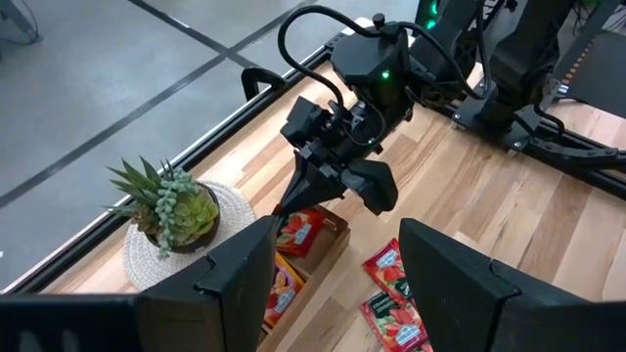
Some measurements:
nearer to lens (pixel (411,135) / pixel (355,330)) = pixel (355,330)
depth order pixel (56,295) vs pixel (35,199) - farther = pixel (35,199)
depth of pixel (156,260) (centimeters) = 45.2
